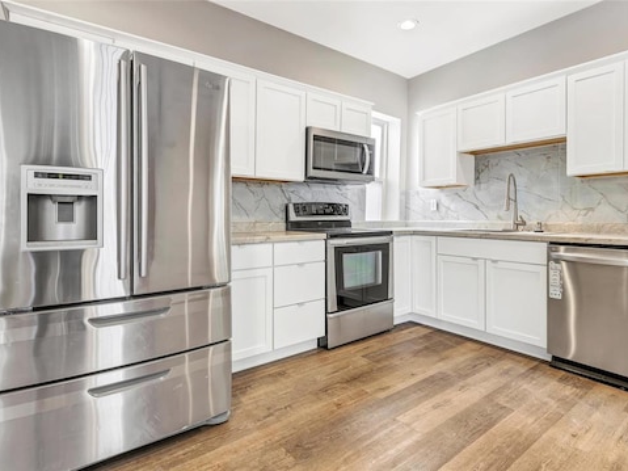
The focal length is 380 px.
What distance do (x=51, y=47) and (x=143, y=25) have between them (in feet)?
4.64

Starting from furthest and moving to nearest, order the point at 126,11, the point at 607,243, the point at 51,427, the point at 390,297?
the point at 390,297
the point at 126,11
the point at 607,243
the point at 51,427

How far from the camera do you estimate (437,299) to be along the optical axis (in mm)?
3409

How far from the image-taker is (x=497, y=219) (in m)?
3.56

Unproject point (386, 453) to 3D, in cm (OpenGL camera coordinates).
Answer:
(33, -97, -171)

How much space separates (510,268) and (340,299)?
51.7 inches

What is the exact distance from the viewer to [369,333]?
3.25m

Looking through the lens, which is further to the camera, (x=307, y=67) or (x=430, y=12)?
(x=307, y=67)

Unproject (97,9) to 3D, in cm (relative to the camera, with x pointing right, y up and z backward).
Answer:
(-139, 146, -255)

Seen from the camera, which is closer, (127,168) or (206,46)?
(127,168)

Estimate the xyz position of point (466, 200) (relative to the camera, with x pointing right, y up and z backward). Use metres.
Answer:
(1.55, 0.36, -3.84)

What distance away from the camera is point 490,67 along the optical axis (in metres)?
3.58

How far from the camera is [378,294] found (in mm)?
3320

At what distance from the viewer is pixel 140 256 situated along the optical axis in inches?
67.1

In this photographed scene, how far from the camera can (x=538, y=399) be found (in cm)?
213

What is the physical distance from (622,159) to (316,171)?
2181mm

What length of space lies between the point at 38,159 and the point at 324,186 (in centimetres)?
253

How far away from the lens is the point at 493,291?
2944 mm

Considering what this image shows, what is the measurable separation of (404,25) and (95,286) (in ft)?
10.1

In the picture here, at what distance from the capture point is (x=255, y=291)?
2.63 meters

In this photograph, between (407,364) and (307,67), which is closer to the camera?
(407,364)

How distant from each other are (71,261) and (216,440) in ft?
3.39

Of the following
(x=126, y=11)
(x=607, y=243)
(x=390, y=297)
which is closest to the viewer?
(x=607, y=243)
